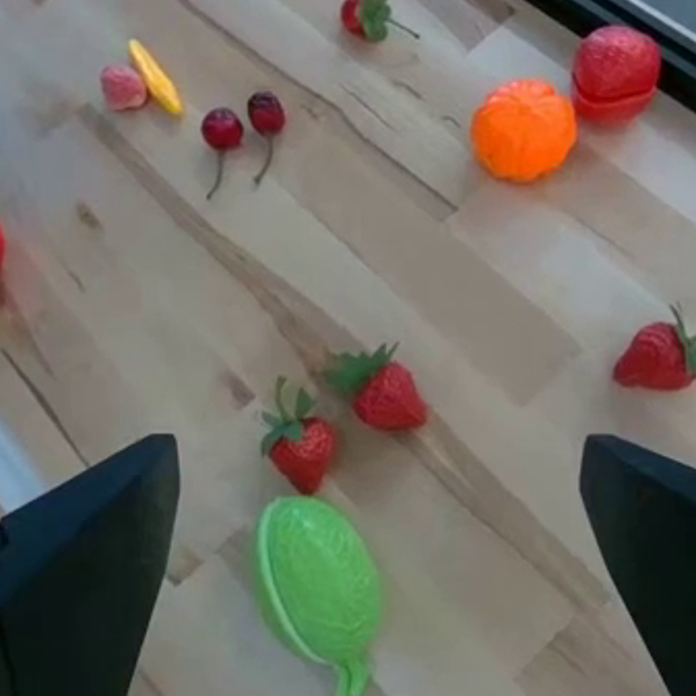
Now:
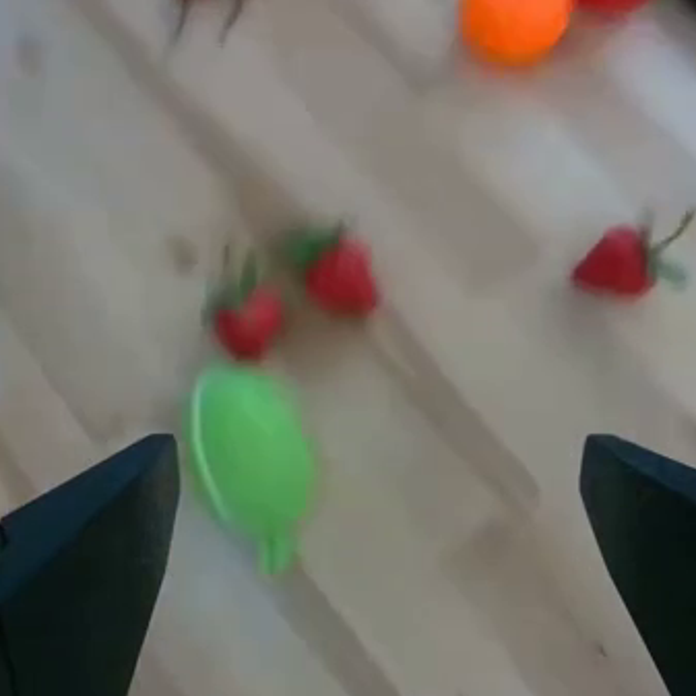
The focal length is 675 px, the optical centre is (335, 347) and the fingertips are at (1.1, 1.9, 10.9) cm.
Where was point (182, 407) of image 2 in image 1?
[250, 540]
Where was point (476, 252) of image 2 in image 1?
[515, 361]
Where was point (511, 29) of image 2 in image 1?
[522, 150]
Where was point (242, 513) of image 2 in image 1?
[315, 640]
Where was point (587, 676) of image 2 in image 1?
out of view
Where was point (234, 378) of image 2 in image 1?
[296, 507]
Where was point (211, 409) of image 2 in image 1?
[277, 540]
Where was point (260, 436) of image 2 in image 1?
[325, 561]
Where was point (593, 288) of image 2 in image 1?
[636, 385]
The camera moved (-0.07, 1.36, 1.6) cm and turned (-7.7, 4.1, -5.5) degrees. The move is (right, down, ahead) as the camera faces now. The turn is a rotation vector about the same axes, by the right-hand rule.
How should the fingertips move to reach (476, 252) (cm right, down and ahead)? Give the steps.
Match in image 1: (515, 361)
Lens distortion: small
Without the rotation = (515, 361) rotated by (7.7, -4.1, 5.5) degrees = (467, 285)
Shift in y = 285 - 252 = 33 px
Pixels from centre = 285 - 347 = -62 px
Depth = (focal length * move down - pixels from centre * move ahead) / shift = (675 * 1.36 - (-62) * 1.6) / 33 = (918 - (-99.2)) / 33 = 1017.2 / 33 = 30.8 cm
Right of the camera = (x - centre x) * depth / focal length = (476 - 335) * 30.8 / 675 = 6.4 cm
Down from the camera = (y - centre y) * depth / focal length = (252 - 347) * 30.8 / 675 = -4.3 cm
Offset = (right, down, depth) - fingertips = (6.4, -4.3, 30.8) - (1.1, 1.9, 10.9) = (5.3, -6.2, 19.9) cm
Between the fingers? no
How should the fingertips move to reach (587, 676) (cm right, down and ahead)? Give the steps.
Match in image 1: out of view, so can't triangulate
Depth by eye: about 27.3 cm
Right of the camera = (x - centre x) * depth / focal length = (587 - 335) * 27.3 / 675 = 10.2 cm
Down from the camera = (y - centre y) * depth / focal length = (676 - 347) * 27.3 / 675 = 13.3 cm
Offset = (right, down, depth) - fingertips = (10.2, 13.3, 27.3) - (1.1, 1.9, 10.9) = (9.1, 11.4, 16.4) cm
Between the fingers? no
